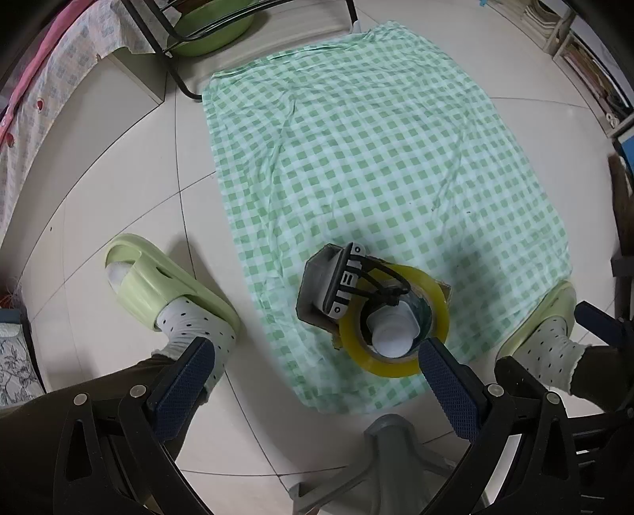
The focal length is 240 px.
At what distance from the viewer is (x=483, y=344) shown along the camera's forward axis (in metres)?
0.274

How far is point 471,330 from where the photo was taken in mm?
279

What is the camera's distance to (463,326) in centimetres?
28.3

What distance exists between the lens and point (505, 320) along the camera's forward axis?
26.7 centimetres

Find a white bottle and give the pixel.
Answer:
[392, 335]

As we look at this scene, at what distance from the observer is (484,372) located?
27.6cm

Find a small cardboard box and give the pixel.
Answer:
(311, 285)

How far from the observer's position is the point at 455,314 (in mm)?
287

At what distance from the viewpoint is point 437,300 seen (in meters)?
0.214

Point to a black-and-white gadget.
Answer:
[345,283]

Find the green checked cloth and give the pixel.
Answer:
[369, 151]
